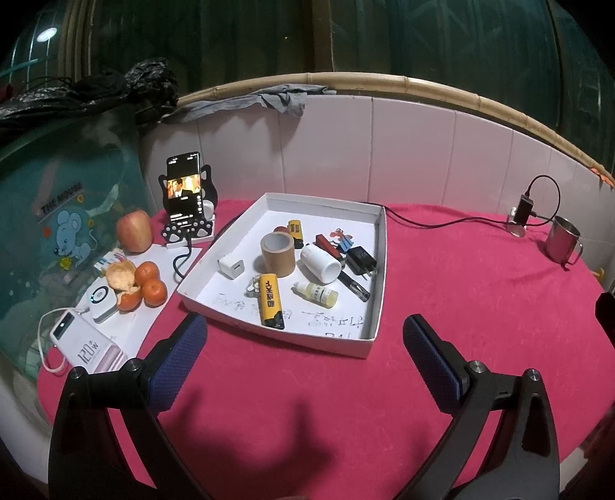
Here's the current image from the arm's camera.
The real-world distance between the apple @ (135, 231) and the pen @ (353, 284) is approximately 40.2 centimeters.
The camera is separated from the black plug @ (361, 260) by 34.0 centimeters.
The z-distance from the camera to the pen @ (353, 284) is 32.1 centimeters.
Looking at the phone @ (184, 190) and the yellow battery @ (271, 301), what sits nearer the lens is the yellow battery.
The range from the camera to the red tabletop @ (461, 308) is 27.7 centimeters.
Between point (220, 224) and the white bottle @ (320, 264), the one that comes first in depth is the white bottle @ (320, 264).
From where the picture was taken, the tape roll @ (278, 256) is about 32.4 centimeters away.
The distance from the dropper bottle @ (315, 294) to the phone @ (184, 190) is 32.2 centimeters.
